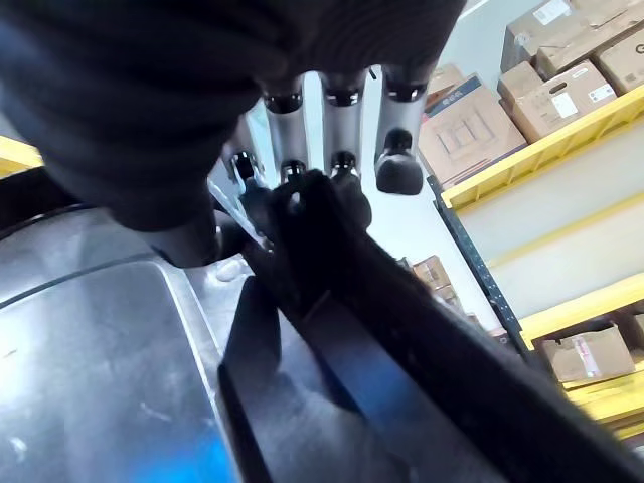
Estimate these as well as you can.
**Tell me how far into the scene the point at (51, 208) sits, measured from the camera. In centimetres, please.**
23.0

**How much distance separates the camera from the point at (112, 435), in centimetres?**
12.4

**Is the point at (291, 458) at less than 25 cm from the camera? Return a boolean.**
True

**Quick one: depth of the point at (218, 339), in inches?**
5.6

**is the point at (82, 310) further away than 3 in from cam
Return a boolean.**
True

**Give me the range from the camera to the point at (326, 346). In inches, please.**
3.9

